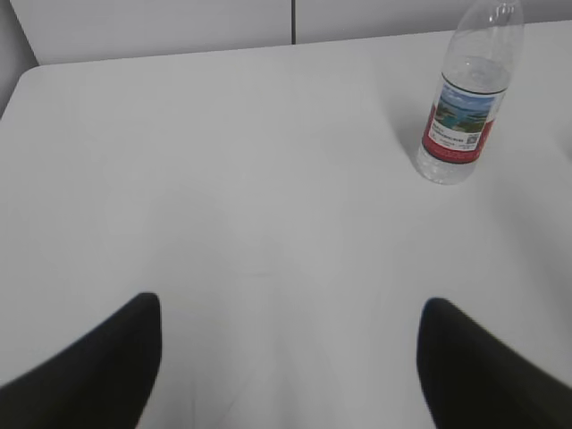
Looking at this photo, what's the depth of point x=407, y=214? Give it in inches. No need to be exact.
Answer: 18
In this picture, how far from the camera is point x=492, y=217? Give it in inches. No need to be exact.
Answer: 17
Tell me the depth offset from point x=99, y=365 to point x=136, y=17. Give it in inches. No need to be exact.
Answer: 22
How far does the camera sit from point x=266, y=273? Give it in inches. No need to be exact.
Answer: 16
Tell me how far into the scene point x=331, y=317 sits, measured from the camera. Give it in inches. No need to be exact.
Answer: 15
What's the z-distance of point x=19, y=275 from the camera? Give it in inches. No need to be exact.
Answer: 16
